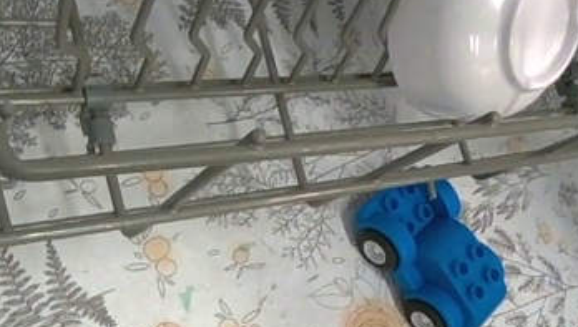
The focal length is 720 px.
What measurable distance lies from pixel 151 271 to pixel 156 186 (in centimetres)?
4.1

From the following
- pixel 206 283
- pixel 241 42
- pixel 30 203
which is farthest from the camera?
pixel 241 42

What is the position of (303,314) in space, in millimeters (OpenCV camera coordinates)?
(8, 79, 366)

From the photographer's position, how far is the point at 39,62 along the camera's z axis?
340mm

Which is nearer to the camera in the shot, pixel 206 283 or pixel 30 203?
pixel 30 203

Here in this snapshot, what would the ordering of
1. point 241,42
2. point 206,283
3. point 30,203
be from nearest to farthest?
1. point 30,203
2. point 206,283
3. point 241,42

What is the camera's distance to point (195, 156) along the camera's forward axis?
186 mm

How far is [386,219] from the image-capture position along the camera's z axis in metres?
0.377

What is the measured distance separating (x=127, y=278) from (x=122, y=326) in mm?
22

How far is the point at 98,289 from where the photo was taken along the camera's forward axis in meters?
0.321

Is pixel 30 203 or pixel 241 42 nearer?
pixel 30 203

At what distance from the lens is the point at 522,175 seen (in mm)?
472

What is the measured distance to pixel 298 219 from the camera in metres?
0.381

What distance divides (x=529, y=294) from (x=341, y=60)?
19.7cm

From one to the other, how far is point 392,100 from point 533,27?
4.56 inches

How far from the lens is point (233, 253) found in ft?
1.171

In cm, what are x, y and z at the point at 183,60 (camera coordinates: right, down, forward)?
(-5.2, -5.1, 37.6)

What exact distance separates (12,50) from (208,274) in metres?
0.133

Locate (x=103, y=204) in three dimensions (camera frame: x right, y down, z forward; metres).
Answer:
(-0.084, 0.020, 0.334)

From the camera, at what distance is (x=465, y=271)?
0.374 metres

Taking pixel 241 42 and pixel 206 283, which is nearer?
pixel 206 283

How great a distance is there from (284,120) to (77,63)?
0.105m

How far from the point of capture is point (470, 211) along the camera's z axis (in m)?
0.441
